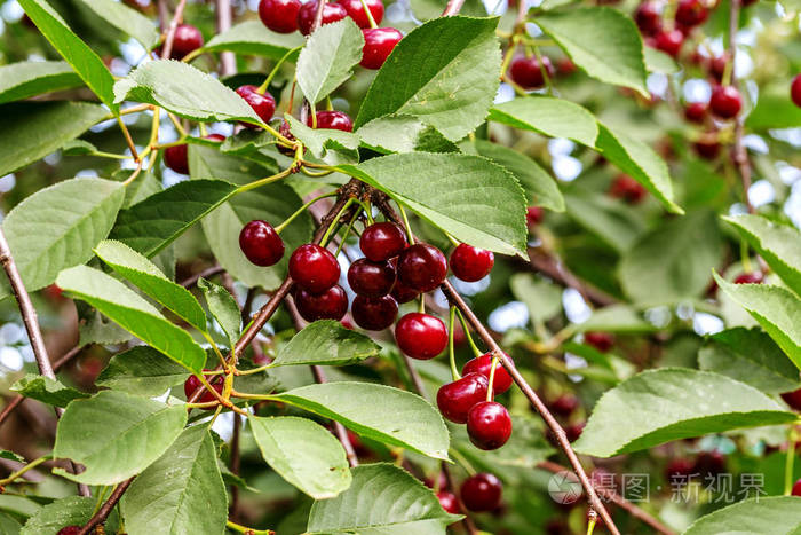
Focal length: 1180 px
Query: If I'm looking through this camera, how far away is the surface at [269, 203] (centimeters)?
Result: 49.5 centimeters
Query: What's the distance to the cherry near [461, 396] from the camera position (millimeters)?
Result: 417 millimeters
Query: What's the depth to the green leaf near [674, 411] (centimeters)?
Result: 47.1 centimeters
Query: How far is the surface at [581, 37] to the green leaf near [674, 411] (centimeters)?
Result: 18.7 centimeters
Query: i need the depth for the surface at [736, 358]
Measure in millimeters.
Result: 541 millimeters
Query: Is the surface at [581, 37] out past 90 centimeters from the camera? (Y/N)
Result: N
